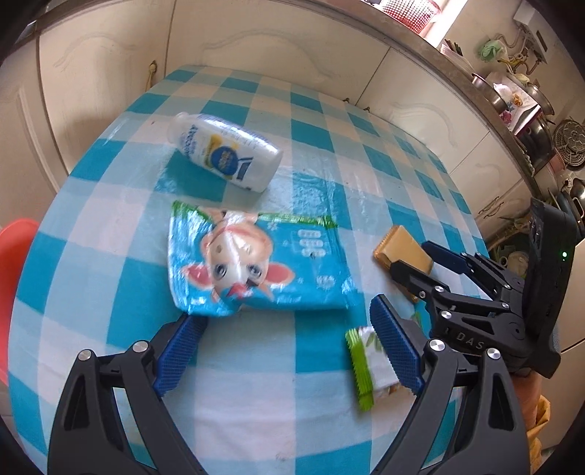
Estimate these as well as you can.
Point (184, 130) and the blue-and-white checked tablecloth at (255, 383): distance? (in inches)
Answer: ~6.9in
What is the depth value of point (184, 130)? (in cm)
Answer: Around 14.2cm.
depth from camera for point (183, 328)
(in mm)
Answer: It's roughly 85mm from the lens.
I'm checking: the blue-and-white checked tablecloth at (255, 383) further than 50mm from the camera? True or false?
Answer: True.
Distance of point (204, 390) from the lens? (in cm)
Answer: 9.3cm or so.
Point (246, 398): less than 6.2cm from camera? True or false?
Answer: False.
